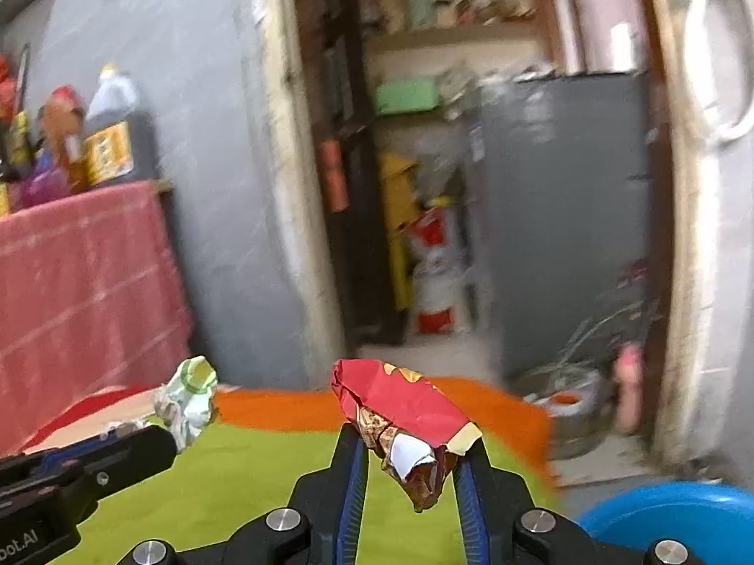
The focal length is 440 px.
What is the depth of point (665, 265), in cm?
76.8
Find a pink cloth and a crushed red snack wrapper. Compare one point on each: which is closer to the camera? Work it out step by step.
Pink cloth: pixel (40, 307), depth ~ 40.3 cm
Crushed red snack wrapper: pixel (389, 401), depth ~ 11.5 cm
Depths: 11.5 < 40.3
Closer: crushed red snack wrapper
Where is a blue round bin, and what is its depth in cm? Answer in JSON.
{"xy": [709, 528], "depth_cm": 30.1}
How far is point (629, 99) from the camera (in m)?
0.892
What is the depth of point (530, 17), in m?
1.554
